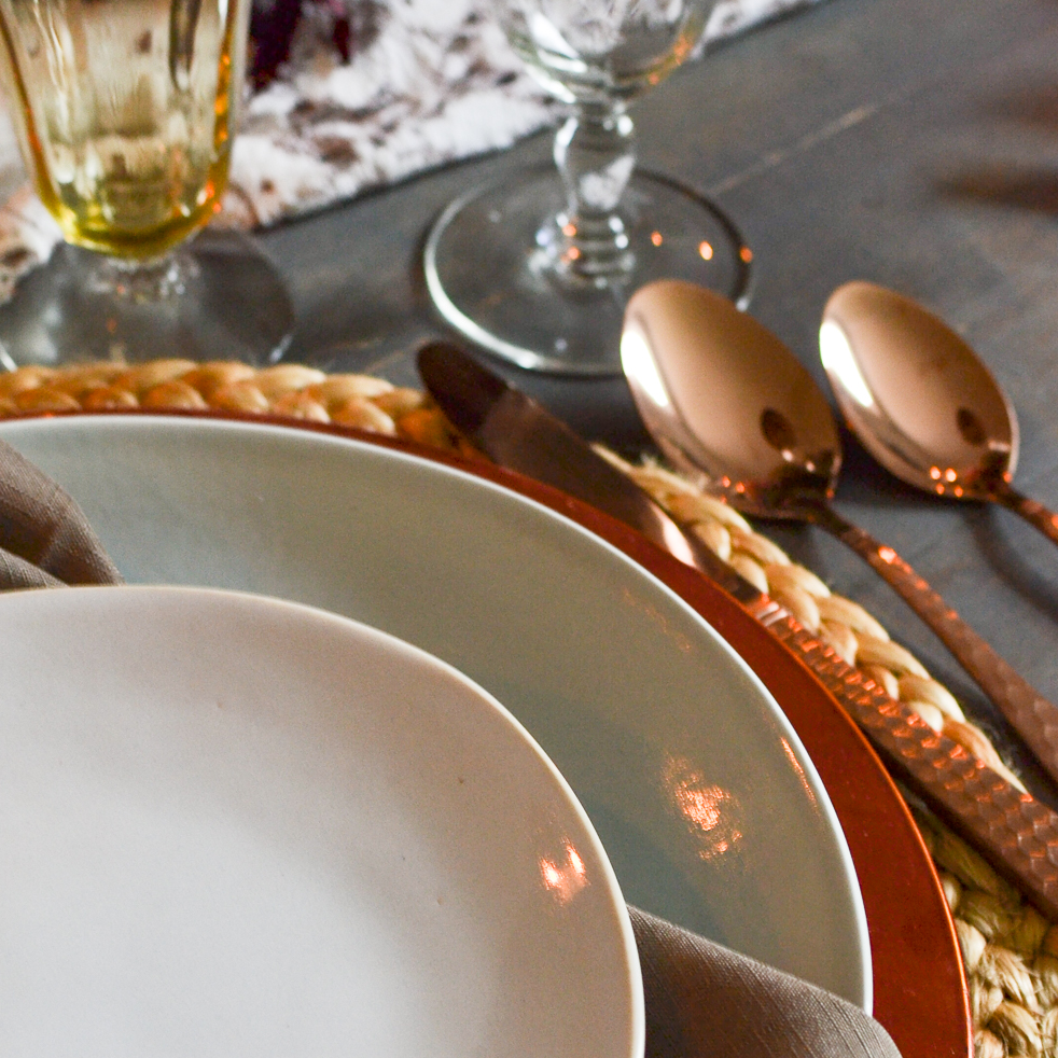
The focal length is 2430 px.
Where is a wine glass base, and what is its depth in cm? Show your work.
Location: (546, 289)
Edges: (429, 287), (743, 244)
Span in pixels = sqrt((743 - 429)^2 + (287 - 244)^2) = 317 px
True span ≈ 7.8 cm
Distance = focal length * true span / span in pixels = 2430 * 7.8 / 317 = 59.8 cm
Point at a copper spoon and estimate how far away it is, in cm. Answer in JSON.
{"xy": [793, 479], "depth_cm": 52.7}
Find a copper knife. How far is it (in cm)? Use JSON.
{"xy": [886, 723], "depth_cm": 44.8}
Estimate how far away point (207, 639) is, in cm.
40.0
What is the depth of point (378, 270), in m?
0.598
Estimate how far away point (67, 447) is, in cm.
44.2
